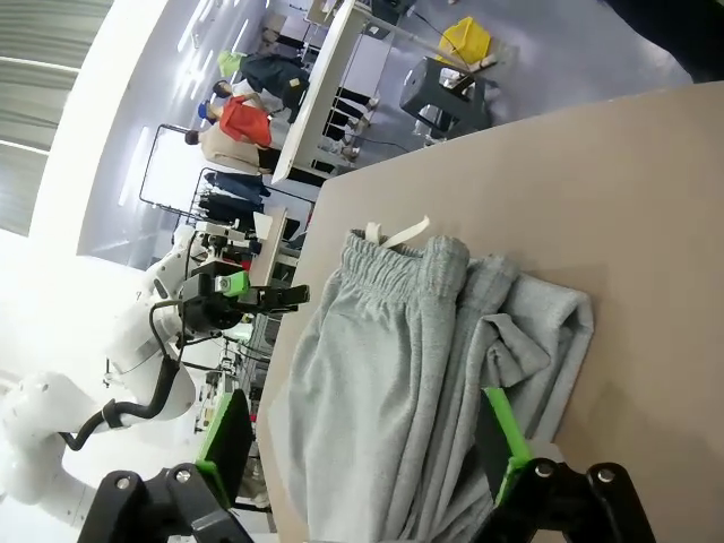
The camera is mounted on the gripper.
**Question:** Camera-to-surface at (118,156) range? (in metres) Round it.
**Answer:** 3.8

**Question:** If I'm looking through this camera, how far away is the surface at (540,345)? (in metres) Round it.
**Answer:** 0.2

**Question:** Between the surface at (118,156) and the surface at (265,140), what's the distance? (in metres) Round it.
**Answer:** 1.8

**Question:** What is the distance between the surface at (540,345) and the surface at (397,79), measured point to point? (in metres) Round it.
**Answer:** 4.0

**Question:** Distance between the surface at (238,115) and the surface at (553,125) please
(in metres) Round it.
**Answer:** 3.8

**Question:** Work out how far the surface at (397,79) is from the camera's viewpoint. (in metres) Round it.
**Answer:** 3.6

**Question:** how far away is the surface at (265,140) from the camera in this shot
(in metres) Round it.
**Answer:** 3.7

